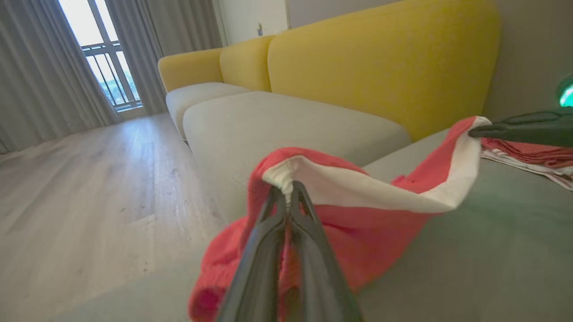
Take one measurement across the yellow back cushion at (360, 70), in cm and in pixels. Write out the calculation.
Real size ≈ 111.4 cm
Edge pixels: (268, 70), (493, 70)
Size in the image = 493 − 268 = 225 px
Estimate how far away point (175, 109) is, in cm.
157.9
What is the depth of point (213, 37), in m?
3.062
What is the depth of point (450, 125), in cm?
65.5
